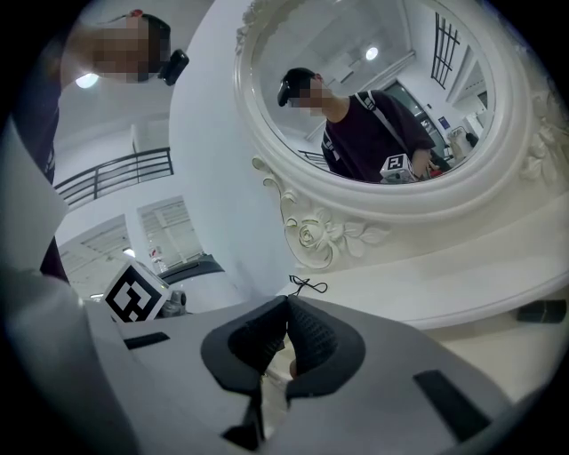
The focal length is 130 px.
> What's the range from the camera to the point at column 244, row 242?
61.5 cm
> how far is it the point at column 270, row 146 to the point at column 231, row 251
70.3 cm
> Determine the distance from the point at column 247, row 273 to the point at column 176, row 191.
210.0 cm
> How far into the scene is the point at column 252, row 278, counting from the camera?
72.2 cm
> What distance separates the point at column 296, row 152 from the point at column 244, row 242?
47.2 cm
